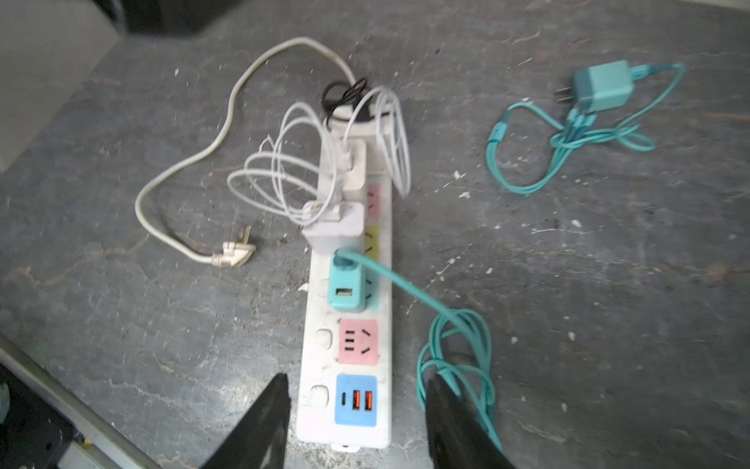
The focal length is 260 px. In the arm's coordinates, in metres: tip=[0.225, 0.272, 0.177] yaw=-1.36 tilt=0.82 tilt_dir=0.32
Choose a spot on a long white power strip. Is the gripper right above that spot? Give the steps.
Long white power strip: at (320, 366)
Spot straight below the gripper: (374, 356)
Gap right in the image ≈ -0.047 m
Gap up in the image ≈ -0.007 m
Image right, in the arm's axes = (cos(yaw), sin(yaw)) = (cos(-1.36), sin(-1.36)) = (0.209, -0.978)
Image up, in the arm's axes = (-sin(yaw), cos(yaw)) = (0.978, 0.209)
Move = gap right * image right + gap up * image up = -0.047 * (0.209, -0.978) + (-0.007) * (0.978, 0.209) = (-0.017, 0.045) m
Goal = tip + move = (0.225, 0.272) + (-0.017, 0.045) = (0.208, 0.317) m
Distance to move = sqrt((-0.017)^2 + 0.045^2) = 0.048 m
Lined up (within 0.02 m)? 0.048 >= 0.02, so no
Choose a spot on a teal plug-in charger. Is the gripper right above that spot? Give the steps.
Teal plug-in charger: at (345, 284)
Spot straight below the gripper: (374, 356)
Gap right in the image ≈ -0.019 m
Gap up in the image ≈ 0.049 m
Image right, in the arm's axes = (cos(yaw), sin(yaw)) = (cos(-1.36), sin(-1.36)) = (0.209, -0.978)
Image up, in the arm's axes = (-sin(yaw), cos(yaw)) = (0.978, 0.209)
Move = gap right * image right + gap up * image up = -0.019 * (0.209, -0.978) + 0.049 * (0.978, 0.209) = (0.044, 0.029) m
Goal = tip + move = (0.225, 0.272) + (0.044, 0.029) = (0.269, 0.301) m
Distance to move = sqrt(0.044^2 + 0.029^2) = 0.053 m
Lined up (within 0.02 m)? 0.053 >= 0.02, so no
